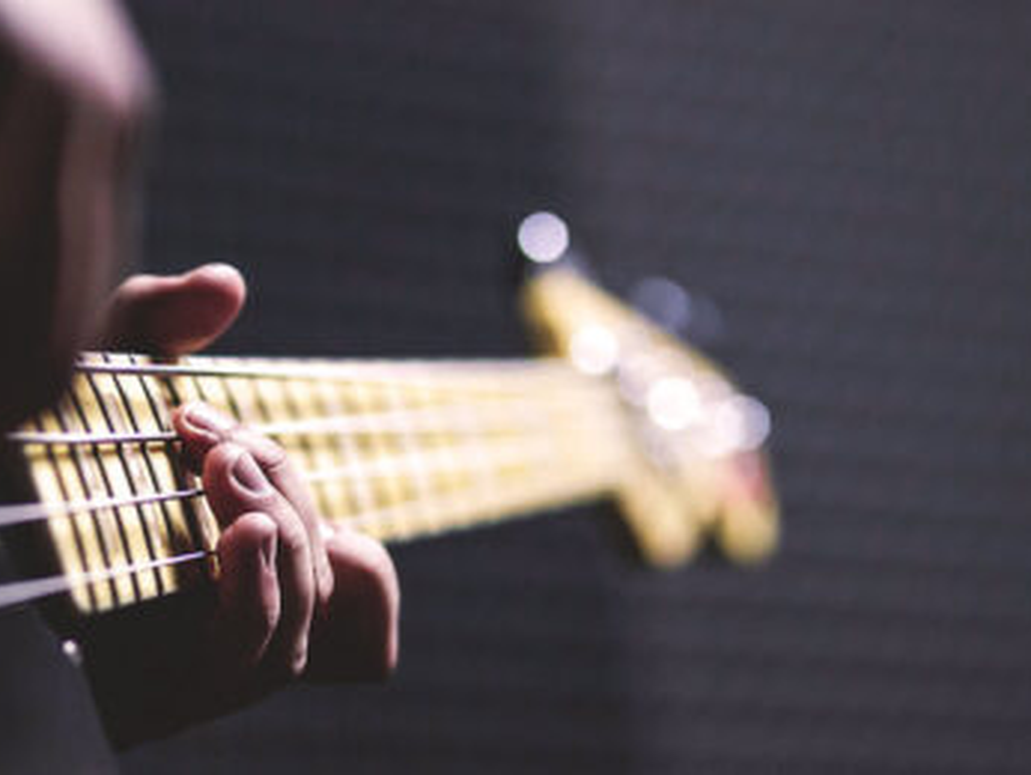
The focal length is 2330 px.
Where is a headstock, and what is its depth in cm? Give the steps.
Pixel: (662, 412)
Endpoints: (525, 219), (758, 558)
Apparent size = √((758 - 525)² + (558 - 219)²) = 411 px
Physical size ≈ 16.0 cm
Distance = focal length · physical size / apparent size = 2330 · 16.0 / 411 = 90.7 cm
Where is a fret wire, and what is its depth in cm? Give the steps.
Pixel: (150, 475)
Endpoints: (120, 356), (171, 588)
Apparent size = √((171 - 120)² + (588 - 356)²) = 238 px
Physical size ≈ 4.8 cm
Distance = focal length · physical size / apparent size = 2330 · 4.8 / 238 = 47.0 cm
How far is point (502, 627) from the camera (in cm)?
125.7
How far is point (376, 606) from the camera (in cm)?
53.1
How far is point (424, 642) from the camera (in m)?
1.219
